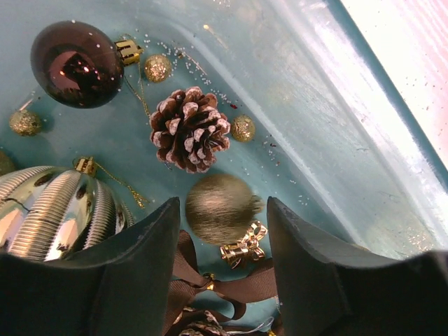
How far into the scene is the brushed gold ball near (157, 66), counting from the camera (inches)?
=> 5.3in
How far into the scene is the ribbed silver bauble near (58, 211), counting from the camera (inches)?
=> 4.1in
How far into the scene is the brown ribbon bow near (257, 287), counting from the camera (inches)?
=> 6.8in
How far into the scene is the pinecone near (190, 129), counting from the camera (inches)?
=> 4.9in
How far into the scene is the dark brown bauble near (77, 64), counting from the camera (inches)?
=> 4.5in
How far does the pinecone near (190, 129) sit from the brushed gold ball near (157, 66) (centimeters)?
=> 3.9cm
